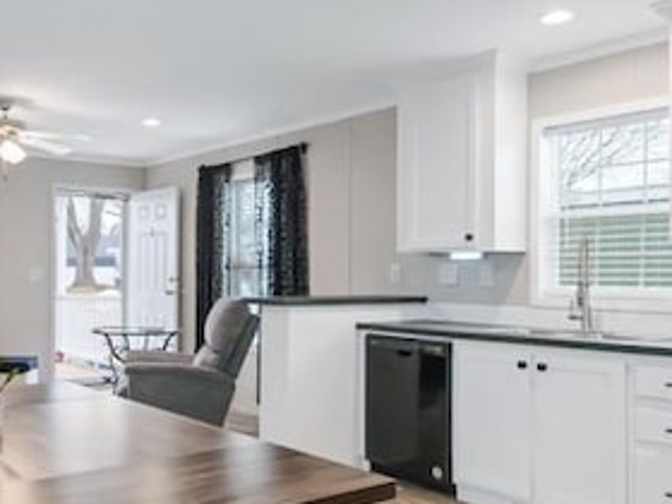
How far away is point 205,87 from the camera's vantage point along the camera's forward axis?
4.97 m

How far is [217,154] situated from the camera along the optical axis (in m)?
6.95

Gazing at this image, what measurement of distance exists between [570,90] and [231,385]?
2642 mm

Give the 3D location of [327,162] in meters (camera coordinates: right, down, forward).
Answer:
(-0.10, -0.69, 5.88)

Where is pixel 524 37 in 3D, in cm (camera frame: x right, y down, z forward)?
(94, -111, 417)

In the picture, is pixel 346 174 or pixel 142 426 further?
pixel 346 174

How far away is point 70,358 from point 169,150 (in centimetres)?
347

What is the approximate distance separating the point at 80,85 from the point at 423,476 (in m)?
3.25

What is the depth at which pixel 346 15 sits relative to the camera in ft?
12.3

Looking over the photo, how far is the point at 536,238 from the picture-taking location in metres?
4.57

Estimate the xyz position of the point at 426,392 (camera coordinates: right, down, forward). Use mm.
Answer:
(470, 785, 4241)

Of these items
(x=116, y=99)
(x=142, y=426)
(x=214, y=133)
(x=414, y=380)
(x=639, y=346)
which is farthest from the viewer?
(x=214, y=133)

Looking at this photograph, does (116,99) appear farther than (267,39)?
Yes

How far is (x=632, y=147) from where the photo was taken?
14.1 feet

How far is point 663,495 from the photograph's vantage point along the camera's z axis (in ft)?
11.2

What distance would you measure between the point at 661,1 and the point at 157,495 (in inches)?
129

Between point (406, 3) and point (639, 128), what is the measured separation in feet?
4.92

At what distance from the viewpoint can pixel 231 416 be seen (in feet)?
20.5

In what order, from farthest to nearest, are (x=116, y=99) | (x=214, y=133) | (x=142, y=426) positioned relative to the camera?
(x=214, y=133) > (x=116, y=99) > (x=142, y=426)

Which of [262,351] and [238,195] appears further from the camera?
[238,195]

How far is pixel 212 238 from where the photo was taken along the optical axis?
681 centimetres

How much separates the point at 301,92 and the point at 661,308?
8.45 ft

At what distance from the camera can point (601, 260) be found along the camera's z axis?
438 cm
